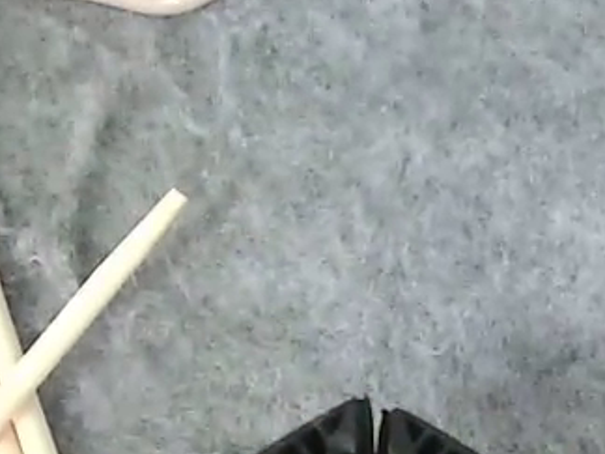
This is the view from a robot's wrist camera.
Depth reading at the surface at [299, 383]? Roughly is fine.
From the viewpoint of this photo, the surface at [299, 383] is 16 cm away.
How far off is the surface at [38, 133] from whoever took this picture? Roughly is fine.
Seen from the camera, the surface at [38, 133] lies at a depth of 20 cm.
camera to the surface at [219, 322] distance pls
Roughly is fine.
Along the camera's viewing axis, the surface at [219, 322] is 17 cm out.
Let me know the depth of the surface at [217, 378]. Roughly is fine.
From the lens, the surface at [217, 378] is about 17 cm away.
